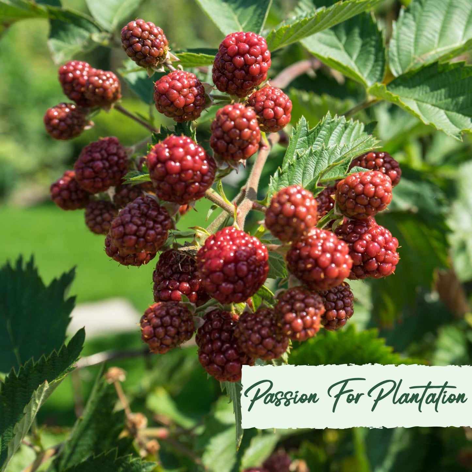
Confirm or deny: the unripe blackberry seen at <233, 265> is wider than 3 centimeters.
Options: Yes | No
No

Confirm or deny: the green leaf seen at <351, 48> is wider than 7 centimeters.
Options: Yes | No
No

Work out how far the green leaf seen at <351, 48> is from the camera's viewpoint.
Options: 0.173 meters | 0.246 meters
0.246 meters

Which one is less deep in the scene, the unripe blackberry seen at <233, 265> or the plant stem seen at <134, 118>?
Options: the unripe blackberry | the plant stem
the unripe blackberry

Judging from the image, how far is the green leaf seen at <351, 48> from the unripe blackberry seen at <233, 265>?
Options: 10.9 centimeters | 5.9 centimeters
10.9 centimeters

